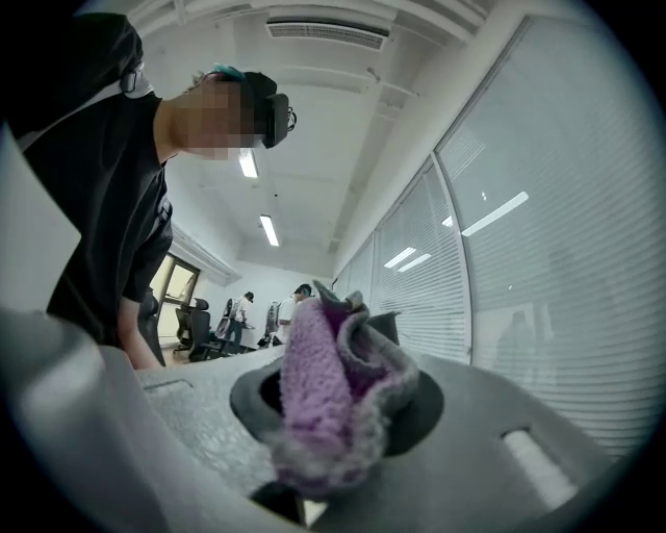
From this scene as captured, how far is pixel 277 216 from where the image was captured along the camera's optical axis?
3572 millimetres

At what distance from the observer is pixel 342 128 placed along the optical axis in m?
1.663

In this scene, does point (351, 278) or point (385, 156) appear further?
point (351, 278)

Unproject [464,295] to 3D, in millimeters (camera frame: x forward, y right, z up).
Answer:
(549, 535, -137)

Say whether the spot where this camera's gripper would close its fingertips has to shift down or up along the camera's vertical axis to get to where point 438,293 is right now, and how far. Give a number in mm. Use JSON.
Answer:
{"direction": "down", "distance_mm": 103}

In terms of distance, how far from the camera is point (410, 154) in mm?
1142

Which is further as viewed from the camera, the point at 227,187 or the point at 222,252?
the point at 222,252

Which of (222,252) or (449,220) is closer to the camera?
(449,220)

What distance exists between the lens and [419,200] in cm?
102.7

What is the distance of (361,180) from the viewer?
2.426 metres

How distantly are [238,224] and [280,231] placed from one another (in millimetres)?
1246

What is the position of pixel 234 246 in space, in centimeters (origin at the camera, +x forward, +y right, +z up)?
(426.9, -310.4, 49.7)

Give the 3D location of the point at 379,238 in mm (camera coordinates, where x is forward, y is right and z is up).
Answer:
(1730, 474, 267)

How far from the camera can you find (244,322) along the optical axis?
3298 mm

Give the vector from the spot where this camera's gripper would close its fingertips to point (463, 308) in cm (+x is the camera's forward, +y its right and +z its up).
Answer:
(43.5, 53.5, -14.0)

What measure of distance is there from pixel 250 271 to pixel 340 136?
4.206 meters

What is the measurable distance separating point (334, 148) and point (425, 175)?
1549 millimetres

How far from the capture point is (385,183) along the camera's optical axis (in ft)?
5.467

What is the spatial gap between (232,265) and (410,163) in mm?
5049

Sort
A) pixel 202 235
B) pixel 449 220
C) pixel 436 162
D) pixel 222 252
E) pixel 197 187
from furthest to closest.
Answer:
pixel 222 252 > pixel 202 235 > pixel 197 187 > pixel 436 162 > pixel 449 220

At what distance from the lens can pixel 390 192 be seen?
1.493 m

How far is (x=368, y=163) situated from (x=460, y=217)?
194.2 cm

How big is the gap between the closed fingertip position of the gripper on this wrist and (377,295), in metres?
1.462

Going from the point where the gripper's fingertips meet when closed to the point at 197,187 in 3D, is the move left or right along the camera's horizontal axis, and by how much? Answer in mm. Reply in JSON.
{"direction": "left", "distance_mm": 2884}

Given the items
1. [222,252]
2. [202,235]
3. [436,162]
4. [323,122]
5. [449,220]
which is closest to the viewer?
[449,220]

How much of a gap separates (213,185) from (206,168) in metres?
0.483

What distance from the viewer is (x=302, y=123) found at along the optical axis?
1639mm
